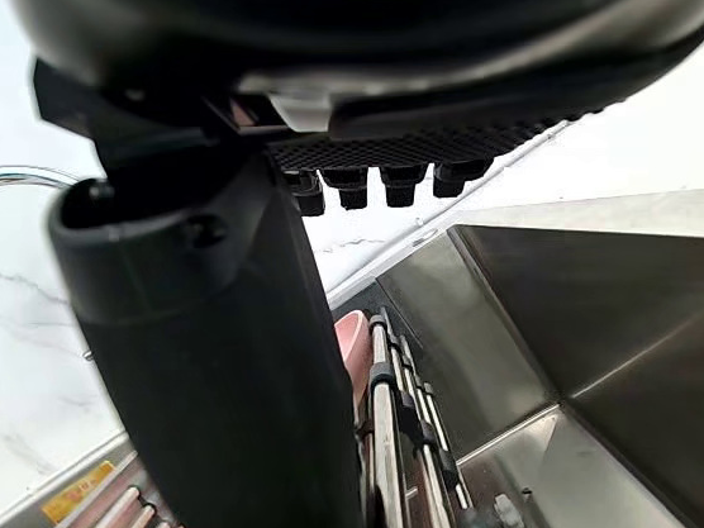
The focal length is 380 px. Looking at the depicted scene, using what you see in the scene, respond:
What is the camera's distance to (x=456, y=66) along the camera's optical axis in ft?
0.16

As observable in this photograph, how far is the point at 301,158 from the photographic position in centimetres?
7.6

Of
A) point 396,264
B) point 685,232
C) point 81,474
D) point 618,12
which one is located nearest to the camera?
point 618,12

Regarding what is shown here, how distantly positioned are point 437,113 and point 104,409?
1.979 feet

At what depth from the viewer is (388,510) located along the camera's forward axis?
7.4cm

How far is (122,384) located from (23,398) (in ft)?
2.10

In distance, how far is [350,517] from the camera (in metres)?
0.06

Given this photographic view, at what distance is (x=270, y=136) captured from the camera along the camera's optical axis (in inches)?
2.49

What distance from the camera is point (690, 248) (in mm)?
124

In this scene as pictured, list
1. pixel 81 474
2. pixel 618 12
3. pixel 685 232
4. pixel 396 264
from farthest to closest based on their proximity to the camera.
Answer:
pixel 81 474 > pixel 396 264 > pixel 685 232 > pixel 618 12

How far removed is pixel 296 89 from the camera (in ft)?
0.17

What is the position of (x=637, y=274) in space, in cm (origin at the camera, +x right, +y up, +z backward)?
(12.0, -0.4, -15.6)

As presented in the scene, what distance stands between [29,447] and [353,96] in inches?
27.22

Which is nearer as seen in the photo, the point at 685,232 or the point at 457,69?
the point at 457,69

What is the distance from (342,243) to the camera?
48.4cm

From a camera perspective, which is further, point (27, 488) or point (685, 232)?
point (27, 488)

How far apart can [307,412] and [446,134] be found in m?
0.05

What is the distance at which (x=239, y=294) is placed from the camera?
47 mm

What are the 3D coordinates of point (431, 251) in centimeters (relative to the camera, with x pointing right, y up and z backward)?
(7.6, 1.2, -36.8)

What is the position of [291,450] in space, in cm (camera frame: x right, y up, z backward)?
(-0.9, -2.6, -5.4)

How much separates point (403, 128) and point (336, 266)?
425 mm

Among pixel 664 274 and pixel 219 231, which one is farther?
pixel 664 274
